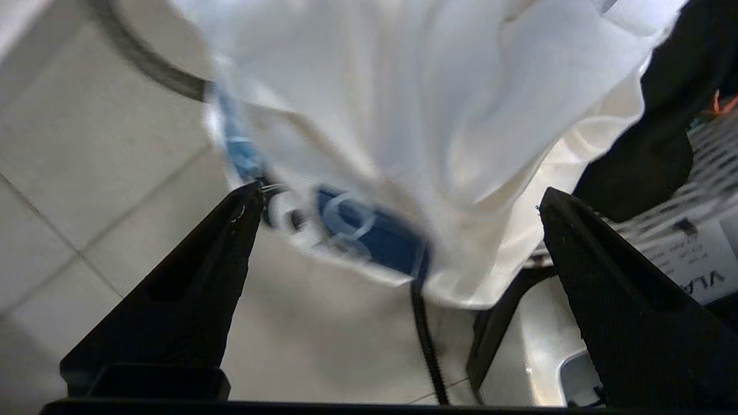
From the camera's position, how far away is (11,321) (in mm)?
729

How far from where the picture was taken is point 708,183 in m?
0.234

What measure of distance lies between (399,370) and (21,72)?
0.764 m

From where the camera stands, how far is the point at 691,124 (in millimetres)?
261

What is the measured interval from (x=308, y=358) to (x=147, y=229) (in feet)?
1.218

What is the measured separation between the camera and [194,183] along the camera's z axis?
2.016 feet

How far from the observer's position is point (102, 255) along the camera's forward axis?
2.197 ft

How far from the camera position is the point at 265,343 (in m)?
0.704

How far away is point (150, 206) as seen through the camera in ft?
2.074

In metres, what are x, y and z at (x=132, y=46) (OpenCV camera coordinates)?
(-0.125, -0.086, 0.195)

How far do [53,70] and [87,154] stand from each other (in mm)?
129

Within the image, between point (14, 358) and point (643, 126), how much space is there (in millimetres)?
1101

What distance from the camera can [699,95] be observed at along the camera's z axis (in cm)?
24.4

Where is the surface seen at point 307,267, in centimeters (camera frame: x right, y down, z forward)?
(-11.1, 9.8, 65.0)

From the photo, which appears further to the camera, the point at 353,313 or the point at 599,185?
the point at 353,313

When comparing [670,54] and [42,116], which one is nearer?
[670,54]

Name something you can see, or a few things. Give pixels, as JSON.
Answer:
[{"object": "t-shirt", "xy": [403, 109]}]

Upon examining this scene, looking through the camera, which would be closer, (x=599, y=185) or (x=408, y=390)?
(x=599, y=185)
